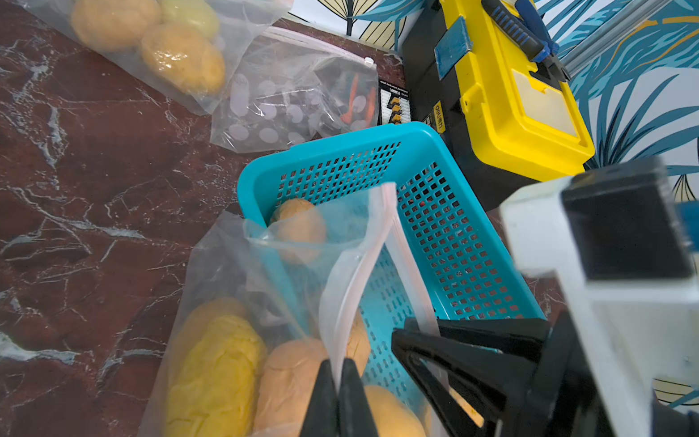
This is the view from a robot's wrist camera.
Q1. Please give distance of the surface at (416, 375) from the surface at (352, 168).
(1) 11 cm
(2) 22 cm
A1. 2

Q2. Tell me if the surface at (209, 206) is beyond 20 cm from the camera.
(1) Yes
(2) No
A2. 1

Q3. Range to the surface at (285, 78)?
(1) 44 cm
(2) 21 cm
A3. 1

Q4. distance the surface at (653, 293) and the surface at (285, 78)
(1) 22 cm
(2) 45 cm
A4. 2

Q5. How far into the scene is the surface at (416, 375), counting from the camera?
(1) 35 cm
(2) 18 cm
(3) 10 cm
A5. 2

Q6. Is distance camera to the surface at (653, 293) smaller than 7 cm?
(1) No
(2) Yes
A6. 1

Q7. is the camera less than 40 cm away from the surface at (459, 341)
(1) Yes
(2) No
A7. 1

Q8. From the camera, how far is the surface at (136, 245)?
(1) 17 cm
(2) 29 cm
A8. 2

